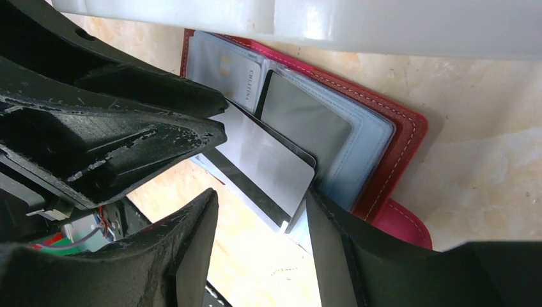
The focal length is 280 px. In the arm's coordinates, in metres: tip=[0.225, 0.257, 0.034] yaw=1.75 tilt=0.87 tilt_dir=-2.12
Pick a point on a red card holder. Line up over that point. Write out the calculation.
Red card holder: pixel (409, 121)
Where the gripper would land: (279, 185)
Offset right in the image ~ 0.062 m
Offset up in the image ~ 0.046 m
Image right, in the arm's axes = (cos(yaw), sin(yaw)) = (cos(1.75), sin(1.75)) = (-0.178, 0.984)
Image up, in the arm's axes = (-sin(yaw), cos(yaw)) = (-0.984, -0.178)
Move = offset right * image right + offset up * image up = 0.062 * (-0.178, 0.984) + 0.046 * (-0.984, -0.178) = (-0.056, 0.053) m
Target = tip + move = (0.225, 0.257) + (-0.056, 0.053) = (0.169, 0.310) m
Distance to move = sqrt((-0.056)**2 + 0.053**2) = 0.077 m
Lined up before the move (within 0.02 m)? 0.077 >= 0.02, so no
